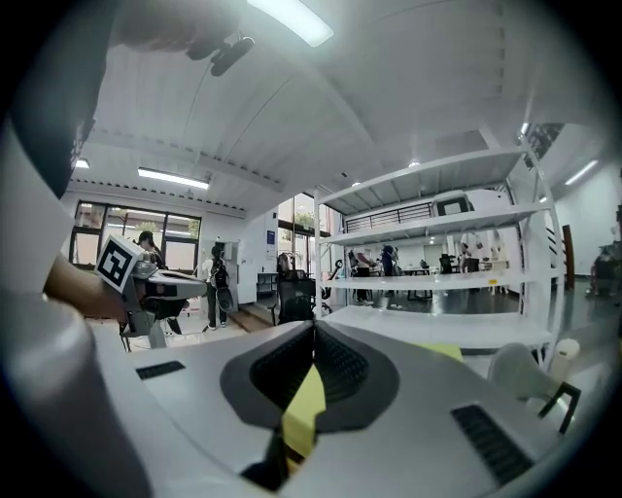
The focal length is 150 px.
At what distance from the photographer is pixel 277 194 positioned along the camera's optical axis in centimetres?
304.4

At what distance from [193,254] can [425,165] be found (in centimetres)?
491.0

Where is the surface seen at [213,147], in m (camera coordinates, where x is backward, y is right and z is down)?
(-1.653, -1.468, -1.497)

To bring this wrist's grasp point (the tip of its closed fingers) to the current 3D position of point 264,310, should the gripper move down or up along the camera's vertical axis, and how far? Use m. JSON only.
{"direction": "down", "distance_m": 1.353}

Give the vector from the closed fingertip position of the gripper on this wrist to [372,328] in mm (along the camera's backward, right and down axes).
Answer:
(-977, 495, 598)

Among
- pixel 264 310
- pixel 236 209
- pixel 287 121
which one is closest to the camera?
pixel 287 121

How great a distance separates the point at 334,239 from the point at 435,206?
893 mm

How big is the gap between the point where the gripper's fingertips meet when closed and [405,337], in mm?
1149

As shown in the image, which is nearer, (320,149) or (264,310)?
(320,149)

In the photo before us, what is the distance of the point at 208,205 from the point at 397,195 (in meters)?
4.238

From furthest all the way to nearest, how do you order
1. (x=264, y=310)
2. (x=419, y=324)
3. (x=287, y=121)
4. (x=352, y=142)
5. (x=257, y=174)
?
(x=264, y=310), (x=257, y=174), (x=352, y=142), (x=287, y=121), (x=419, y=324)

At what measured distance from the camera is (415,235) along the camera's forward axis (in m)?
1.300

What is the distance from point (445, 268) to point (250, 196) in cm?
609.8

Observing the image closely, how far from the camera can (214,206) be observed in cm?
347.9

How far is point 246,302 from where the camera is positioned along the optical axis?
3.660 meters

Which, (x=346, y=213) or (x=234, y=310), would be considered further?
(x=234, y=310)

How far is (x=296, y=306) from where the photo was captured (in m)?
1.941

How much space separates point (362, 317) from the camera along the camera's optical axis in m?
1.357

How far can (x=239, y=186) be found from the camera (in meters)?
2.826

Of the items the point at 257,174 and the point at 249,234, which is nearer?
the point at 257,174

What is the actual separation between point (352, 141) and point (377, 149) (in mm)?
381

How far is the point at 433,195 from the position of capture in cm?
122.1

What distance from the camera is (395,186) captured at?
3.792 feet

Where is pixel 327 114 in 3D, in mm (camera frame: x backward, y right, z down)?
(-1347, 156, -1566)

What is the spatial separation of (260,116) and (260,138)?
1.193 ft

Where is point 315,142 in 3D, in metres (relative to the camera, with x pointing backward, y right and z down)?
(-1.802, 0.026, -1.503)

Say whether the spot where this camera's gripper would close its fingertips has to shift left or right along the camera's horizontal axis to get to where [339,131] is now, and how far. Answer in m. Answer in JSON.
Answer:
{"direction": "right", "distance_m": 0.348}
